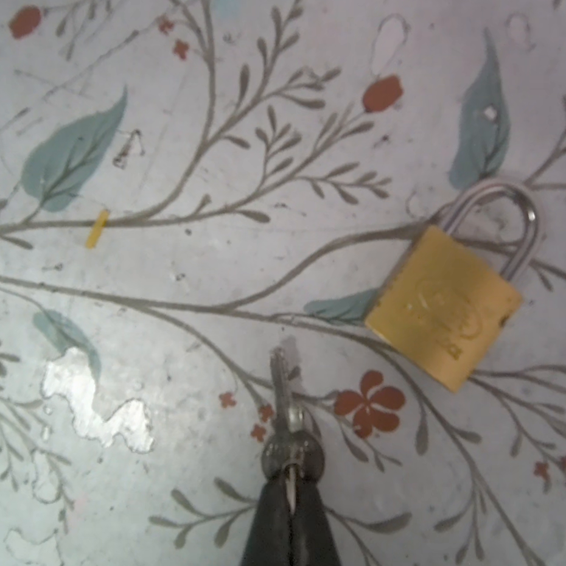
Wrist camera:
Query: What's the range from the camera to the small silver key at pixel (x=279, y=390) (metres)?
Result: Approximately 0.097 m
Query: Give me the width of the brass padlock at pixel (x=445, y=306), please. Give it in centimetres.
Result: Approximately 2.4 cm
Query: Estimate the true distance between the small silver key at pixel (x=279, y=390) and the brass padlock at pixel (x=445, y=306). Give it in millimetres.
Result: Approximately 42 mm
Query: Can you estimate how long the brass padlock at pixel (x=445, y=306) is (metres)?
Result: Approximately 0.045 m
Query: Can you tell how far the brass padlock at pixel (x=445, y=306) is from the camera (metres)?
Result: Approximately 0.083 m
